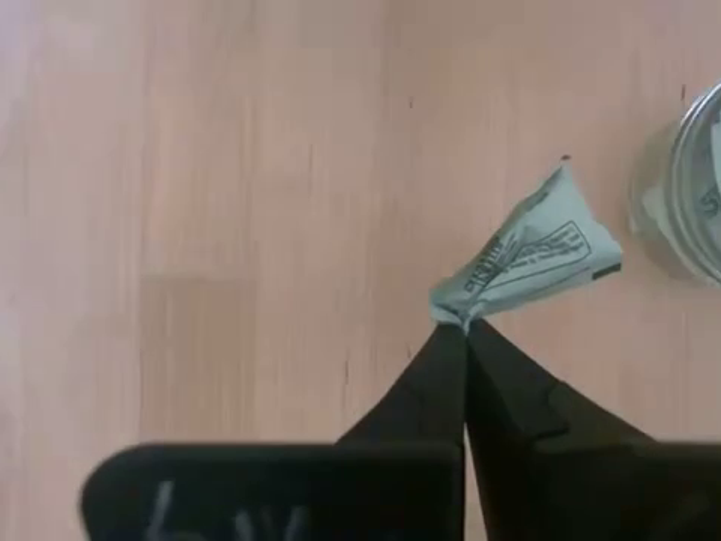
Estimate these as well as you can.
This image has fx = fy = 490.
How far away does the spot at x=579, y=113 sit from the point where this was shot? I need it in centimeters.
Roughly 17.5 cm.
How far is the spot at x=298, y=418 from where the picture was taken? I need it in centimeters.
Looks like 19.2 cm.
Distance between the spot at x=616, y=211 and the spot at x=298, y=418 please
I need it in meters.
approx 0.144 m
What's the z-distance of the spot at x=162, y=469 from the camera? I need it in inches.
Depth: 1.4 in.
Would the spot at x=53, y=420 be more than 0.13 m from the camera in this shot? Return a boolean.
true
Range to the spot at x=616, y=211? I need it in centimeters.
17.5 cm, roughly.
